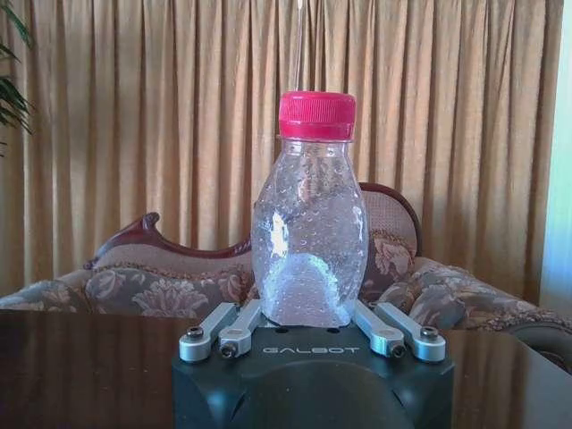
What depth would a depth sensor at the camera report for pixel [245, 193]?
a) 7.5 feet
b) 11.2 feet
a) 7.5 feet
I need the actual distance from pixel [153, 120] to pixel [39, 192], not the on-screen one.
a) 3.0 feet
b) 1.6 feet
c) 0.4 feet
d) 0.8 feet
a) 3.0 feet
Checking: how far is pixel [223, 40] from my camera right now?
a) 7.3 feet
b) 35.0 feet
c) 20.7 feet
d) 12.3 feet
a) 7.3 feet
